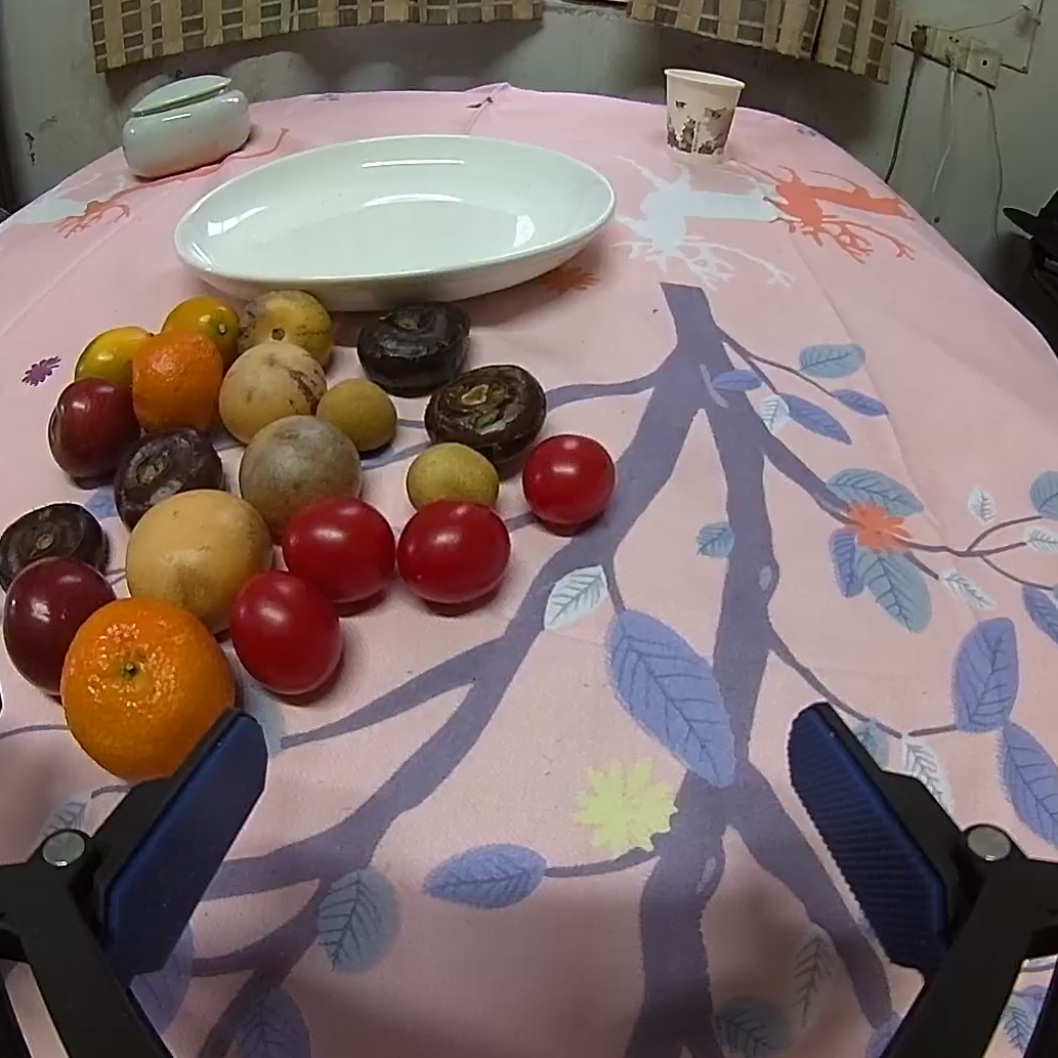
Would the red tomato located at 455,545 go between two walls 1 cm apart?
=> No
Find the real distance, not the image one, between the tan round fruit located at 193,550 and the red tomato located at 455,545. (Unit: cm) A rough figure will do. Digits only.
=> 7
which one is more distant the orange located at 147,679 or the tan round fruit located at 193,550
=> tan round fruit
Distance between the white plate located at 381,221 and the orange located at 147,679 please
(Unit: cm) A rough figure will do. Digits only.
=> 32
